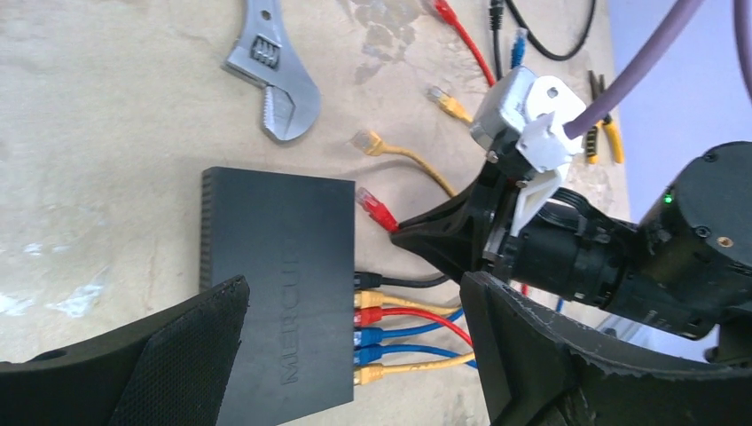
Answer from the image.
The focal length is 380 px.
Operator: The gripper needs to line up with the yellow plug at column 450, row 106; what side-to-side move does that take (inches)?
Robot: 3.0 inches right
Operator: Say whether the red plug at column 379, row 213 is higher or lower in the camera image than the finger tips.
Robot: higher
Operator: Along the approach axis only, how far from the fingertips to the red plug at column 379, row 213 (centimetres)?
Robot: 12.9 centimetres
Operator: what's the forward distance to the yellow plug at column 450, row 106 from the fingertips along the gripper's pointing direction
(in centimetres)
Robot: 24.8 centimetres
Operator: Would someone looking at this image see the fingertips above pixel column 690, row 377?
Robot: yes
